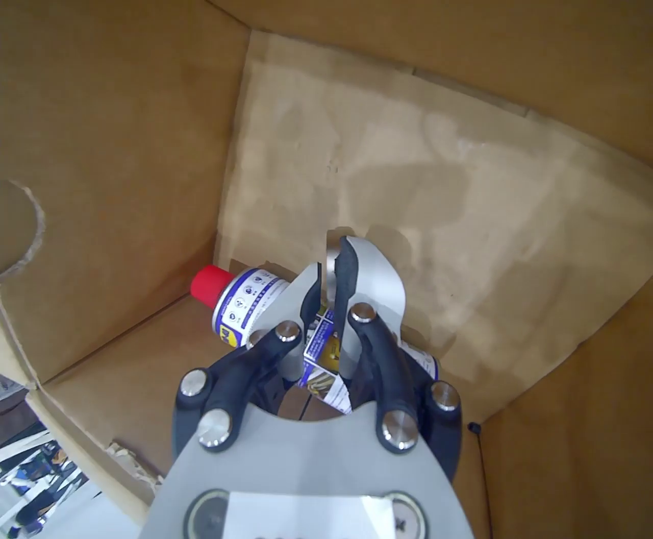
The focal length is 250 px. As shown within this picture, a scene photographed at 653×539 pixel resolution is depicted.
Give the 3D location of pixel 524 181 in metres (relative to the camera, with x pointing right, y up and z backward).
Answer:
(0.117, 0.044, -0.129)

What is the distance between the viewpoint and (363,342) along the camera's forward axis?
0.265ft

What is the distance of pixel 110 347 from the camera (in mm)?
166

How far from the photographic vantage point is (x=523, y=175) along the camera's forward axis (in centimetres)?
12.8

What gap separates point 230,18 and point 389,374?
0.203 m

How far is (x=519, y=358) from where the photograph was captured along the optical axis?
0.165m

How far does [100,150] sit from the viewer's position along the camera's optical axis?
111mm

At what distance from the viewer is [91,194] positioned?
0.117 m

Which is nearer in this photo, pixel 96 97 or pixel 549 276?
pixel 96 97

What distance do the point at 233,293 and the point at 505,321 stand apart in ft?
0.622

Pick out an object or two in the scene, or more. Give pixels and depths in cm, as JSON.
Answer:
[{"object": "can", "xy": [245, 305], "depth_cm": 16.7}, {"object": "pack", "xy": [320, 352], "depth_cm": 15.5}]

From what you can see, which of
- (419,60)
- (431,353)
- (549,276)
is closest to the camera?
(419,60)

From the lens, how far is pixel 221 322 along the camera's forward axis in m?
0.170

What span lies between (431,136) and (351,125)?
49 mm

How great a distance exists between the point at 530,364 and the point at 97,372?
29.7 cm

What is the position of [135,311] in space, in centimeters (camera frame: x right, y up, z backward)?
(-13.6, -3.8, -17.9)

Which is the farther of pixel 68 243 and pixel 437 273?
pixel 437 273

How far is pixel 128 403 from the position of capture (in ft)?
0.469
